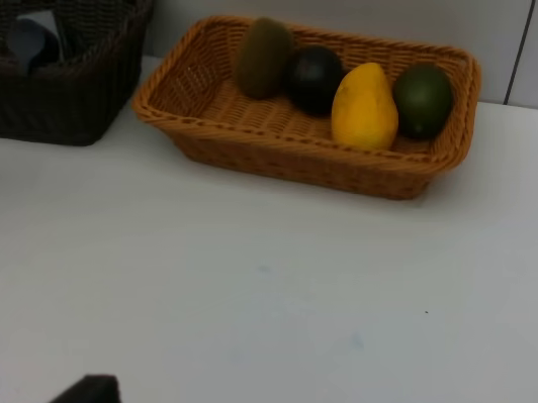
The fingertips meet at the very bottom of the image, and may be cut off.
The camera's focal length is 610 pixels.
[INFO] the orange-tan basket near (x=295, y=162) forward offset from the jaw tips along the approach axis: 438 millimetres.
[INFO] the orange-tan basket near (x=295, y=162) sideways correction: 9 millimetres to the left.
